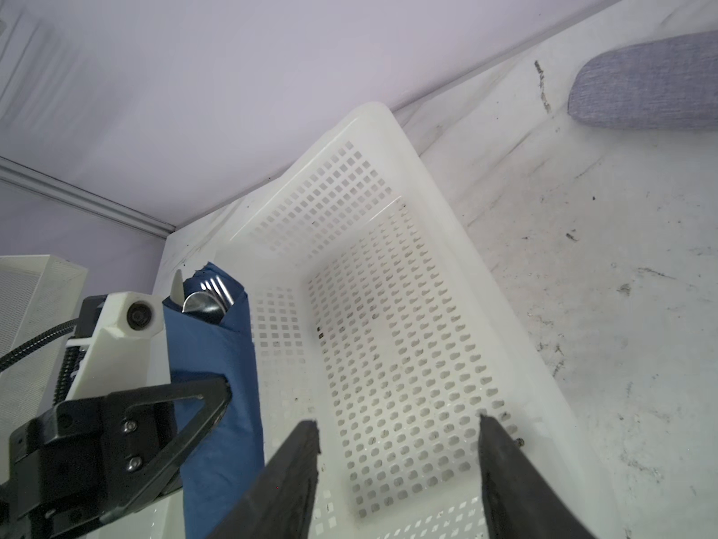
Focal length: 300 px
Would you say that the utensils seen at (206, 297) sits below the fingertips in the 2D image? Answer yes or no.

No.

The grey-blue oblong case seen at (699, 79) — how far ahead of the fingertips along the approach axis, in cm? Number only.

18.7

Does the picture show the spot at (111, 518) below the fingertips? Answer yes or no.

Yes.

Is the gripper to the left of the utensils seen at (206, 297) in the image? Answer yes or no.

No.

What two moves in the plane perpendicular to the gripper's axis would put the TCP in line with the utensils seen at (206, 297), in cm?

13.5 left / 3.4 down

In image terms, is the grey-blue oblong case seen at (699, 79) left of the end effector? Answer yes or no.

No.

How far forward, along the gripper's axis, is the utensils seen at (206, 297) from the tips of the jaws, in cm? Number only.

12.6

